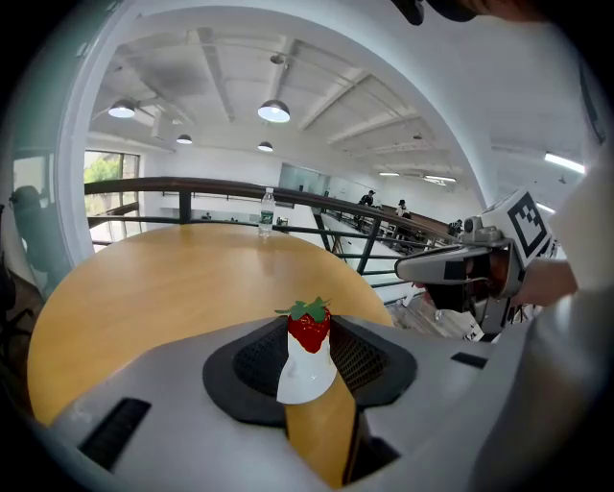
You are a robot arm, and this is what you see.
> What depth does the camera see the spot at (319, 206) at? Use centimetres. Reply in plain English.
Around 89.5 centimetres.
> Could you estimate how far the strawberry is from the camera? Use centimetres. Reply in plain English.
Around 10.5 centimetres.
